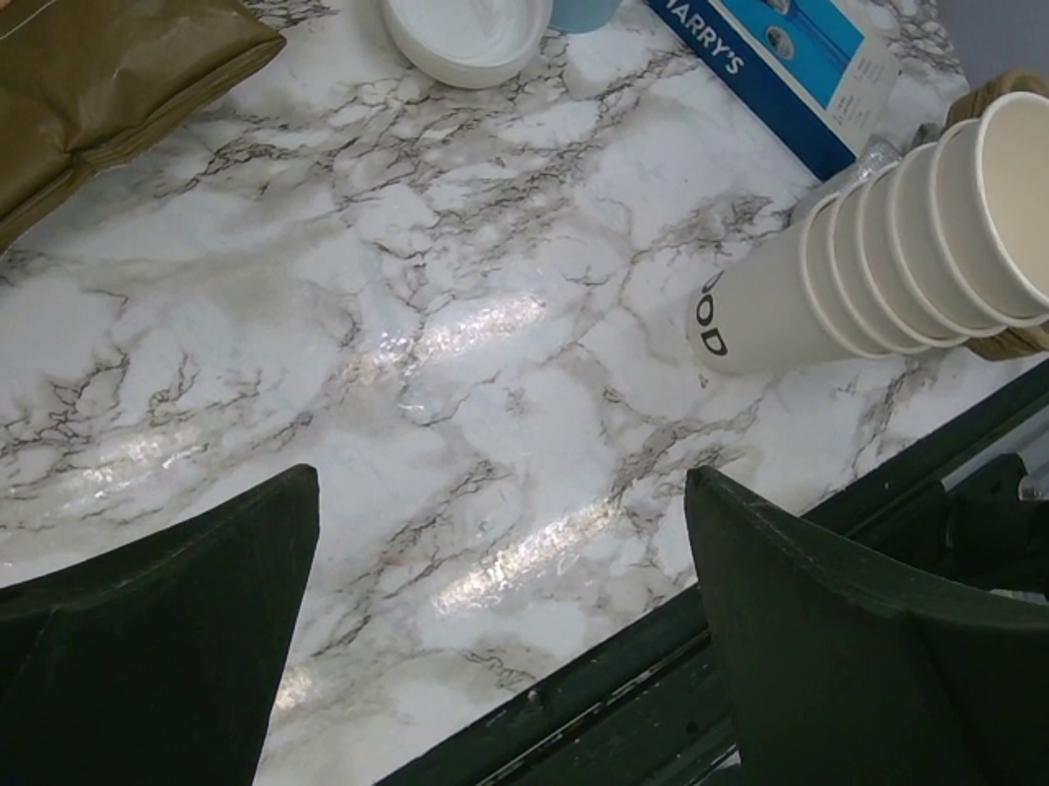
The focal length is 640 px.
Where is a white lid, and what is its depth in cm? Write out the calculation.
Position in the image: (467, 41)
Edges: (397, 44), (538, 44)
Apparent size = 538 - 397 = 141 px
Actual size ~ 7.8 cm
Distance = focal length * actual size / apparent size = 640 * 7.8 / 141 = 35.4 cm
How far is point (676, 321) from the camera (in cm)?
40.9
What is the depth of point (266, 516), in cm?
11.8
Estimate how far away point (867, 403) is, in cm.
46.7
